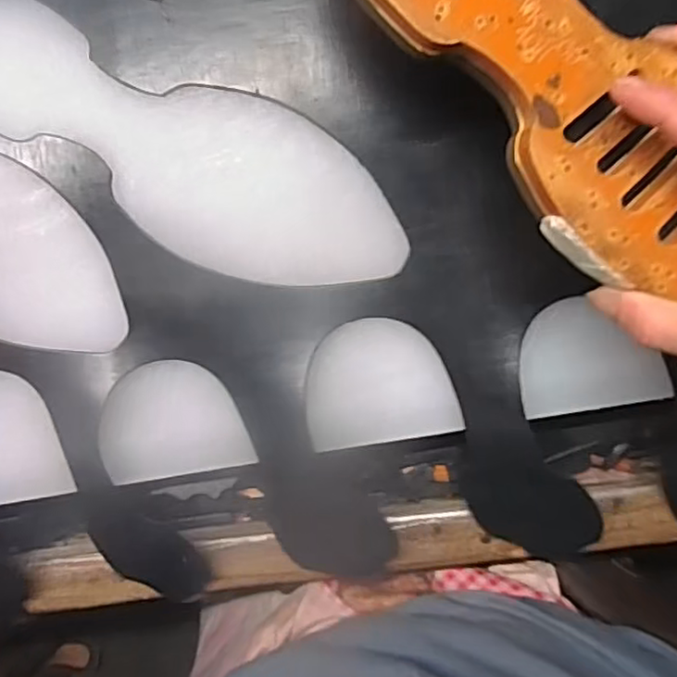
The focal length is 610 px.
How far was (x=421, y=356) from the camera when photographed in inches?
13.58

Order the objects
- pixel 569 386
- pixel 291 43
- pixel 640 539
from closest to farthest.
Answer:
pixel 291 43 < pixel 569 386 < pixel 640 539

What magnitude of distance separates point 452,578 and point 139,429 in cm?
22.0

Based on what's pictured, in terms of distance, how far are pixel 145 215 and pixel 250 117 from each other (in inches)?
3.13

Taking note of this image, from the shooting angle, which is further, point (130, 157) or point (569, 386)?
point (569, 386)

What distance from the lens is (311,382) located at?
336 millimetres

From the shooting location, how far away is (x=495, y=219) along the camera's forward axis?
13.15 inches

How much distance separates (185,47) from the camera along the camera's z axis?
0.31m

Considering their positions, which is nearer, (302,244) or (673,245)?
(673,245)

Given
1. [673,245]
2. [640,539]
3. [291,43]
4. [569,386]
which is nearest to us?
[673,245]

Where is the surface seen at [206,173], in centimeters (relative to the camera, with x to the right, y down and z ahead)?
(-7.3, -9.2, 32.2)

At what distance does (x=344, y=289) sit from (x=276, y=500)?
5.49 inches

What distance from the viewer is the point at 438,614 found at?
1.277ft

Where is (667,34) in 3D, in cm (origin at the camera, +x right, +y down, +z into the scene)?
(14.3, -13.5, 27.5)

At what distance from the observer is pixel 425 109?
0.32 metres

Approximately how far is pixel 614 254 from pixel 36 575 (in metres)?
0.36

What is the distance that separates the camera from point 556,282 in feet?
1.12

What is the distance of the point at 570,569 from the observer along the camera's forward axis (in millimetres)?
455

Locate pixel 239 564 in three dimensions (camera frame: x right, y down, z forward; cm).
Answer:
(-6.2, 13.1, 38.3)

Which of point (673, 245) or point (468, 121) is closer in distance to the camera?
point (673, 245)

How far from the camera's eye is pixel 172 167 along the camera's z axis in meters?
0.32

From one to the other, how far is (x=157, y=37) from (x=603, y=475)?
14.31 inches

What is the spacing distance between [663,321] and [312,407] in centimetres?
16.4
